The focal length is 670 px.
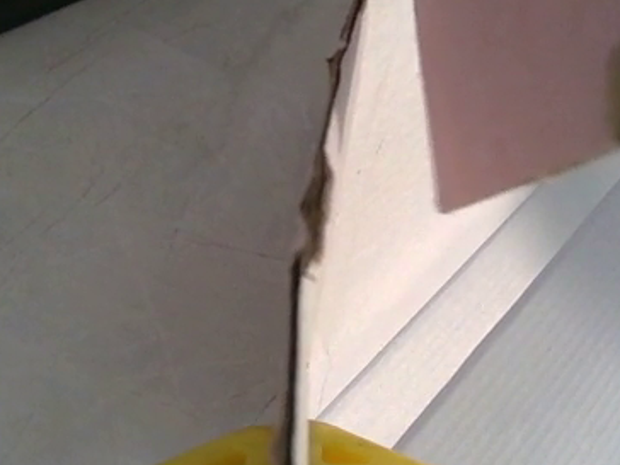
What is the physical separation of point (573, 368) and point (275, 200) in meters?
0.126

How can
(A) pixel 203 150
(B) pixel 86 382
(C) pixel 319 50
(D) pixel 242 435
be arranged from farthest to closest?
1. (C) pixel 319 50
2. (A) pixel 203 150
3. (B) pixel 86 382
4. (D) pixel 242 435

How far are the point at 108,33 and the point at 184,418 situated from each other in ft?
0.424

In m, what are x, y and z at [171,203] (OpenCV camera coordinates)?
(-0.046, -0.010, 0.217)

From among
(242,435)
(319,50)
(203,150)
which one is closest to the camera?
(242,435)

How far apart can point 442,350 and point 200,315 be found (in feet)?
0.275

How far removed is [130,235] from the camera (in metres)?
0.211

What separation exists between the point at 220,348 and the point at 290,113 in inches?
3.37

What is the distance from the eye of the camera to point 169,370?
8.15 inches

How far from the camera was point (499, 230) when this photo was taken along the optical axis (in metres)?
0.252

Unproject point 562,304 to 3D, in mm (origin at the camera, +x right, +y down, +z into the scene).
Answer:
(94, 27, 255)

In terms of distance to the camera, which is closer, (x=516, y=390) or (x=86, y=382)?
(x=86, y=382)

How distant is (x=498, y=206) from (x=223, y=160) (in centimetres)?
10.3

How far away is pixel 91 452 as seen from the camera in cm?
19.5

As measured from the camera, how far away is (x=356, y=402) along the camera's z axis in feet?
0.719

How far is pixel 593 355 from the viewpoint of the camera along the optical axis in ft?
0.836

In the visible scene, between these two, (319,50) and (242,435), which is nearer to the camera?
(242,435)

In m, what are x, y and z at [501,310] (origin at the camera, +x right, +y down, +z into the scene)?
(0.069, 0.028, 0.245)

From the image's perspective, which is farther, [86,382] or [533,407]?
[533,407]

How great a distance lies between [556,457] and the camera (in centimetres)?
24.0

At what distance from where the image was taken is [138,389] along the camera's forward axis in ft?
0.667

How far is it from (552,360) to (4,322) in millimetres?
187

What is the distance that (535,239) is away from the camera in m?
0.257
